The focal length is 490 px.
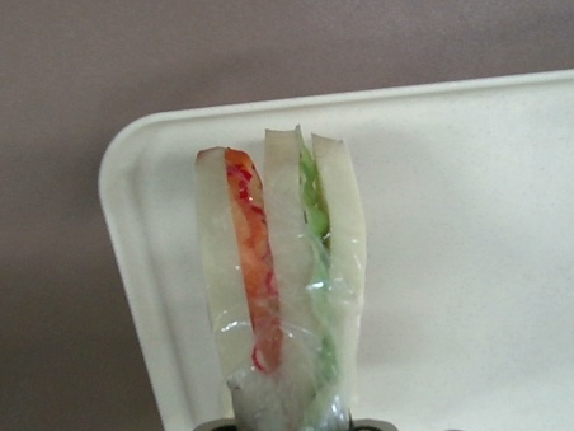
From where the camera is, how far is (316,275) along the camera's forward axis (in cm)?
14.6

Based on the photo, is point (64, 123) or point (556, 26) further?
point (64, 123)

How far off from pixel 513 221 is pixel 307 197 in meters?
0.11

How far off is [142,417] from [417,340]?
15.2 cm

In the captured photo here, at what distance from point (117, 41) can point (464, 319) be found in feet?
0.64

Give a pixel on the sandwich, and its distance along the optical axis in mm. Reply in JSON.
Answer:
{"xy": [285, 312], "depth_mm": 142}

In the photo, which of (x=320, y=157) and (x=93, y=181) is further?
(x=93, y=181)

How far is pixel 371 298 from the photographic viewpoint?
0.23 meters

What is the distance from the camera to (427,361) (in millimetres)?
237

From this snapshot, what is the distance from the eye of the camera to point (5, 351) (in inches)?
10.35

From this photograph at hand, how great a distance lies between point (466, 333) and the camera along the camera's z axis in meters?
0.23

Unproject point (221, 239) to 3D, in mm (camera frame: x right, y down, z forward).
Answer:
(-19, 7, 151)

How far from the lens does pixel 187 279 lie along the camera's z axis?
23.7cm

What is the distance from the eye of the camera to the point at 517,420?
0.24 meters

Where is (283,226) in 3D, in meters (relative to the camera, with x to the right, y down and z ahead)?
(-0.001, 0.004, 0.151)

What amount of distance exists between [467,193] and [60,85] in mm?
180

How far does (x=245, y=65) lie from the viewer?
8.20 inches

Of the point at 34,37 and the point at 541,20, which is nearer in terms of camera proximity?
the point at 541,20
